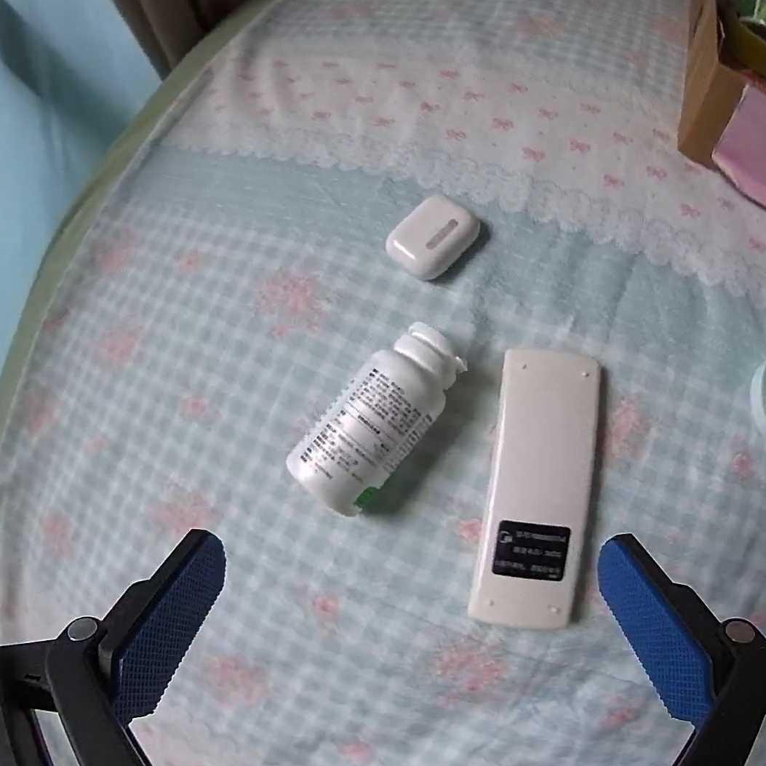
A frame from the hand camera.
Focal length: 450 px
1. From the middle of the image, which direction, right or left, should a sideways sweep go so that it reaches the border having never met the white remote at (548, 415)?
left
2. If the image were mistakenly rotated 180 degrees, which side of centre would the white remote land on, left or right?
left
